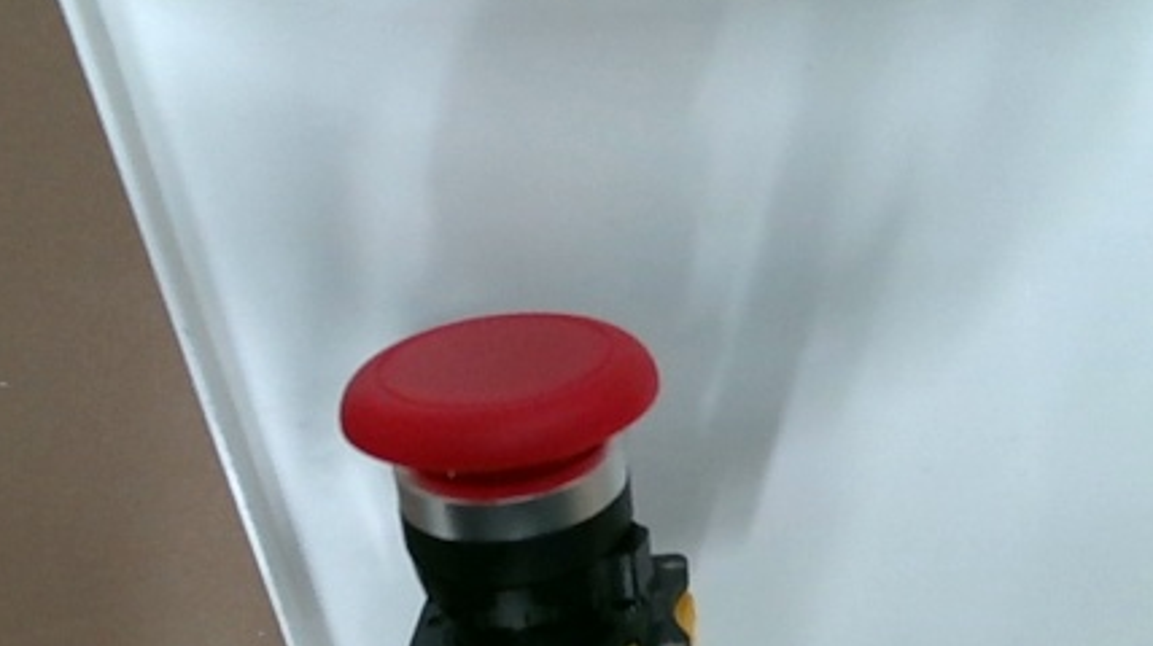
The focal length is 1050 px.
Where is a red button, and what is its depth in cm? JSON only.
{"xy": [515, 399], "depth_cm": 12.2}
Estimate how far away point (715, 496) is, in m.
0.25
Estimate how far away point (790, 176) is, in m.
0.23
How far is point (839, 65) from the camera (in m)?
0.22
